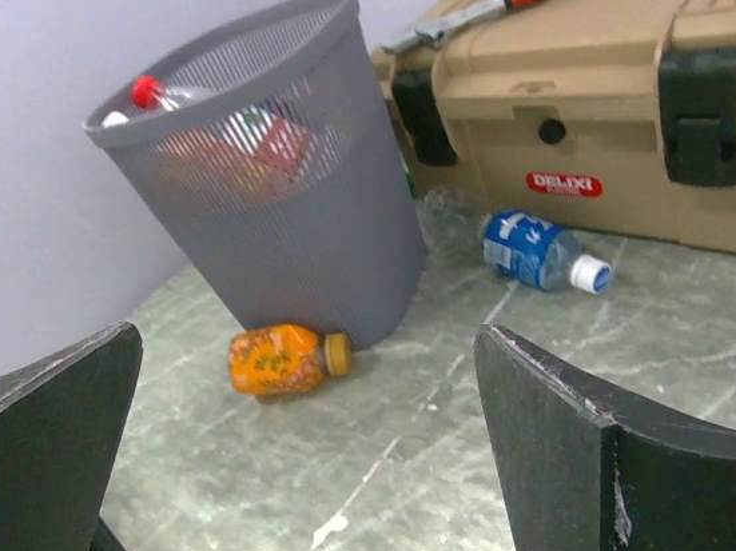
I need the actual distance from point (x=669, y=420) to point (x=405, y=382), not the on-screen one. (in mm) Roughly 469 millimeters in a straight line.
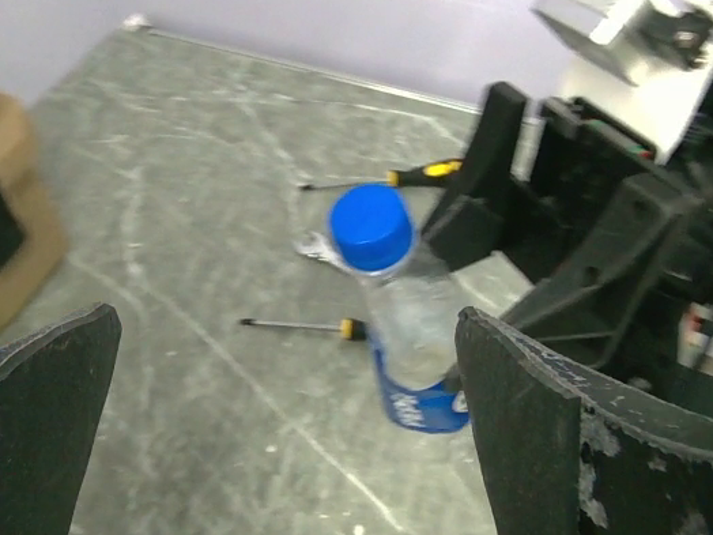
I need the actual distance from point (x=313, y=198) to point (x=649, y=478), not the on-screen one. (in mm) Roughly 600 millimeters in a straight line.
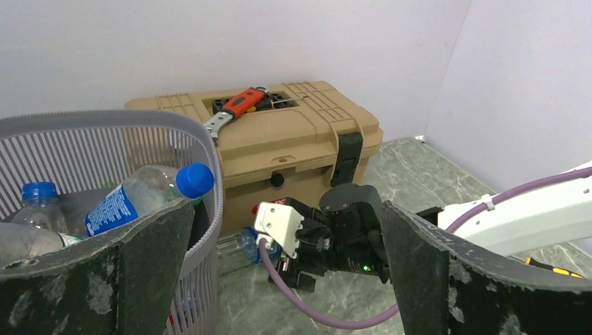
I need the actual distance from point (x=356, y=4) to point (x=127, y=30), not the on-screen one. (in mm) Roughly 456 millimeters in a straight line.
